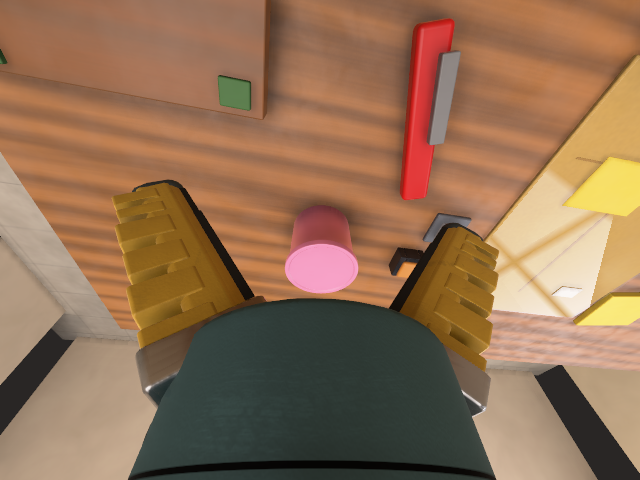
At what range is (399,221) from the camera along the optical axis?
0.417m

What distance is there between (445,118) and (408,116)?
0.041 m

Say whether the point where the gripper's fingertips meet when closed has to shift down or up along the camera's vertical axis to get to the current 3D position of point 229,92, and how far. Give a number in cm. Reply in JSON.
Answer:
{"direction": "up", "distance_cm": 15.0}

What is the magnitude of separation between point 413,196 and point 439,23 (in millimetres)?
190

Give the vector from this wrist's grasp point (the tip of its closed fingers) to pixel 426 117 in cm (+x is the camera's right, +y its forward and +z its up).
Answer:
(12.6, 16.9, 13.8)

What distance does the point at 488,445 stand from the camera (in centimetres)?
208.8

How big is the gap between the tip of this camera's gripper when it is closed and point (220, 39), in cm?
23.9

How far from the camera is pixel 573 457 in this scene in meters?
2.134

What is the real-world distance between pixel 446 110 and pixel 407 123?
4.3cm

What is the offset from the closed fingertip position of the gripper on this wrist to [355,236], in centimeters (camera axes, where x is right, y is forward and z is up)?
(6.5, 32.0, 0.1)

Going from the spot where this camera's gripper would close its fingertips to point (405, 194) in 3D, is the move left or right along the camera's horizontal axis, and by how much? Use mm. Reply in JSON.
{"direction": "right", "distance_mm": 125}

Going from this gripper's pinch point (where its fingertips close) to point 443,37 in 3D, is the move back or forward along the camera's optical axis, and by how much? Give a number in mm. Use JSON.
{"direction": "forward", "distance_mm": 122}

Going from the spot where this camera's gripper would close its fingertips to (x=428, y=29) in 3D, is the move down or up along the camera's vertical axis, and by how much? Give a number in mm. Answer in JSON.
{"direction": "up", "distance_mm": 197}

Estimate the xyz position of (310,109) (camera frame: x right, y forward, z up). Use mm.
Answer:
(-12, 303, 161)

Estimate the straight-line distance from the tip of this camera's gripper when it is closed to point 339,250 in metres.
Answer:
0.208

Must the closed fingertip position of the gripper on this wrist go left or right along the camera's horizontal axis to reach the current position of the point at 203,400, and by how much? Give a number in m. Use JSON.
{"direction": "left", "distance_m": 0.016}

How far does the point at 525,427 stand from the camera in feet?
7.370

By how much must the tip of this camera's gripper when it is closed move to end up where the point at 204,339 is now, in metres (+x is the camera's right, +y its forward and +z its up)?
(-0.021, -0.071, -0.024)

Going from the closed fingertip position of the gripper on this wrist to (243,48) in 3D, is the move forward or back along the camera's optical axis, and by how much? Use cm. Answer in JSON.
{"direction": "forward", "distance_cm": 12.1}

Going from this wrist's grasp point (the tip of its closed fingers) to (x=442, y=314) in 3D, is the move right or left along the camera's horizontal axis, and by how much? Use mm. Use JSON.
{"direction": "right", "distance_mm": 37}
